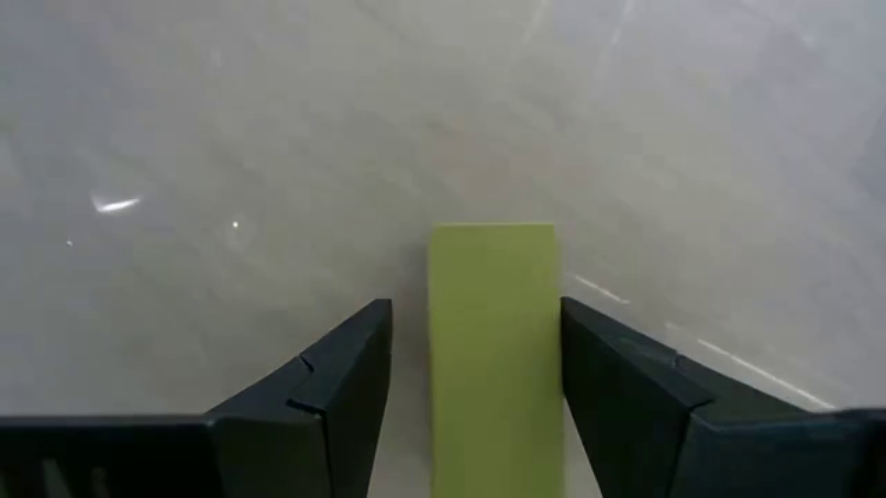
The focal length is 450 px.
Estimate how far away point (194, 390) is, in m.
0.112
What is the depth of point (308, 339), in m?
0.113
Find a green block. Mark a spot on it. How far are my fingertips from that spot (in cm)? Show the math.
Where the fingertips would meet: at (483, 320), depth ≈ 10.9 cm
Green block: at (492, 346), depth ≈ 9.9 cm
Forward = object depth - fingertip depth = 9.9 - 10.9 = -1.0 cm
Right of the fingertips ≈ 0.1 cm
Down from the fingertips ≈ 0.4 cm
Distance = √(forward² + right² + down²) = √((-1.0)² + 0.1² + 0.4²) = 1.1 cm
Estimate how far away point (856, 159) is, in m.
0.116
